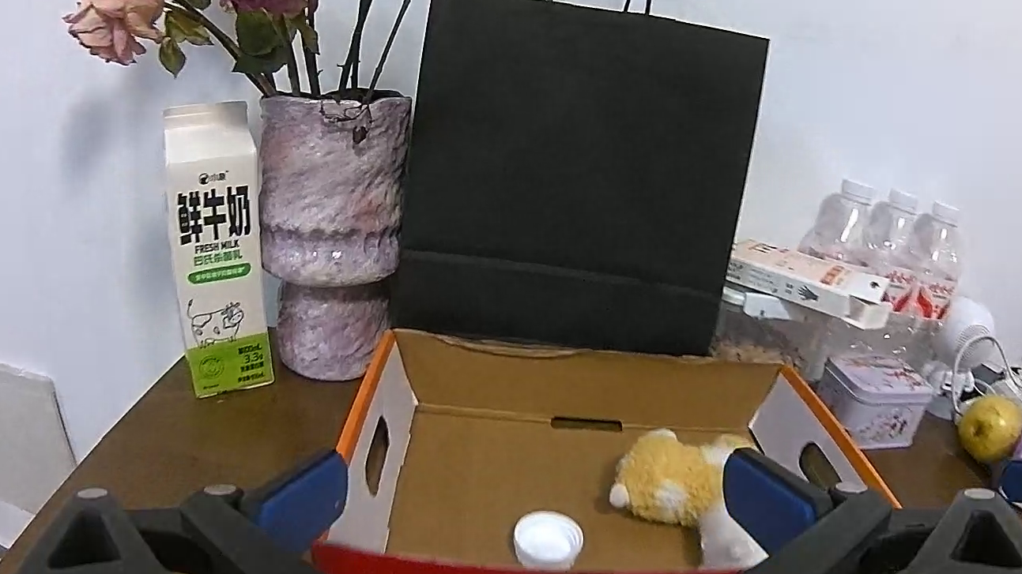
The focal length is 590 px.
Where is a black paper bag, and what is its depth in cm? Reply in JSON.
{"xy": [580, 154], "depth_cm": 41.8}
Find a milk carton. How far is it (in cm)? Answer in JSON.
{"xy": [212, 158], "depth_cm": 37.4}
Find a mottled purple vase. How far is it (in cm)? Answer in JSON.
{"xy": [330, 158], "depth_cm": 40.2}
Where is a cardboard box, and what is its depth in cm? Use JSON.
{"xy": [458, 436], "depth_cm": 44.1}
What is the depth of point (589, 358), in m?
0.453
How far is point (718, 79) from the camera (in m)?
0.386
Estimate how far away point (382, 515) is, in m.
0.331
